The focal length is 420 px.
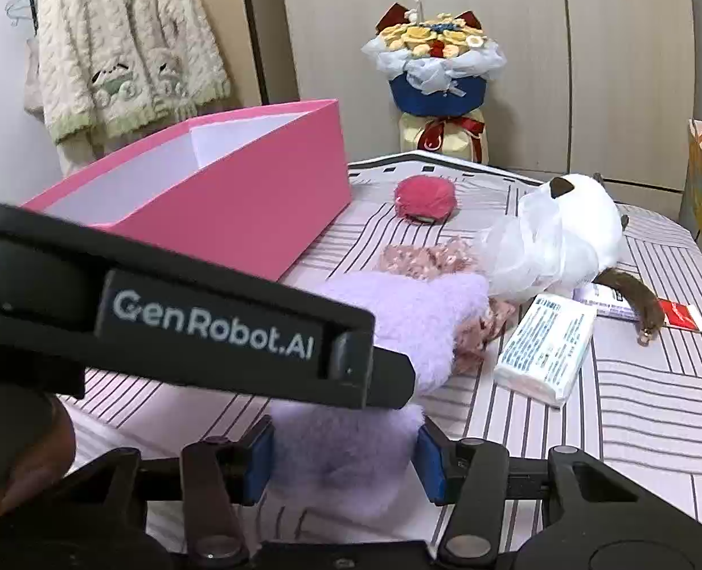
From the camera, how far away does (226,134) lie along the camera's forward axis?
1.499ft

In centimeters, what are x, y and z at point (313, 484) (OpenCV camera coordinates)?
(-1.2, 6.4, 12.7)

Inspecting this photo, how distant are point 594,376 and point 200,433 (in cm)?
22.4

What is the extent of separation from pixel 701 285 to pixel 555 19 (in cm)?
82.3

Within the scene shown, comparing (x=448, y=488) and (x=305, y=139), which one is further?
(x=305, y=139)

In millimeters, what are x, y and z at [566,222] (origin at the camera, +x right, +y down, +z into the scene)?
(151, -47, 270)

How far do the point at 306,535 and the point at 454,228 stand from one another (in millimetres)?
288

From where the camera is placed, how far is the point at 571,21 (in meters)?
0.761

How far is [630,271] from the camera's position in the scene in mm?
303

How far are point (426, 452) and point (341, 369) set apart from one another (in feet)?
0.192

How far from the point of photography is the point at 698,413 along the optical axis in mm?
174

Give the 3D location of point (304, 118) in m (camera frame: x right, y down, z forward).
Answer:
(-0.038, -0.141, 0.336)

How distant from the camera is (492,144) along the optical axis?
100.0cm

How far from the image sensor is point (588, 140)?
0.903 metres

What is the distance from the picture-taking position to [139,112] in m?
0.945

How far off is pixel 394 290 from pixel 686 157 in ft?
3.707

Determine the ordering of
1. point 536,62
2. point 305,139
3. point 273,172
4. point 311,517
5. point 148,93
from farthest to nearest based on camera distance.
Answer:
point 148,93
point 536,62
point 305,139
point 273,172
point 311,517

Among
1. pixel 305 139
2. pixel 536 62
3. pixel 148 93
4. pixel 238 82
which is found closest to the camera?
pixel 305 139

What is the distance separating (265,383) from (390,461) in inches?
3.12

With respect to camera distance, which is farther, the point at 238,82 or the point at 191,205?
the point at 238,82

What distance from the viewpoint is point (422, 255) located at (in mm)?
281

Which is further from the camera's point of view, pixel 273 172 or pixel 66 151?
pixel 66 151

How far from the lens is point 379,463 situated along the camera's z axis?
12.6 centimetres
